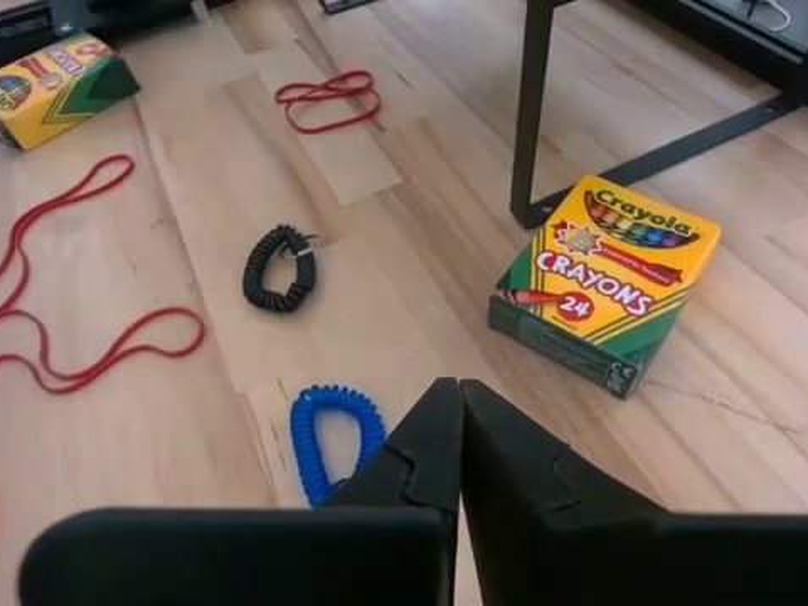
Accounting for perspective, the smaller of the crayon box at (596, 285) and the black coil at (287, 236) is the black coil.
If the robot picked up the blue coil at (320, 398), it would carry it to the crayon box at (596, 285) by moving it to the right in the frame.
The side of the image the black coil at (287, 236) must move toward to reach the crayon box at (596, 285) is the right.
Toward the crayon box at (596, 285), the blue coil at (320, 398) must move in the image in this vertical direction: up.
